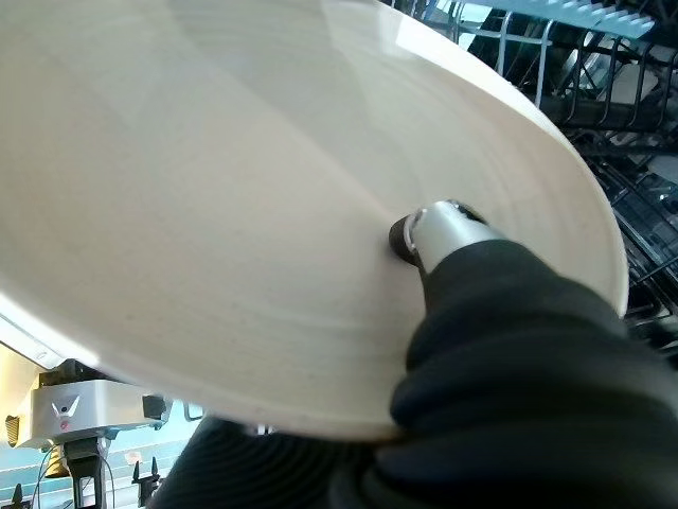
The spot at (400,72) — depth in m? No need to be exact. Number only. 0.16
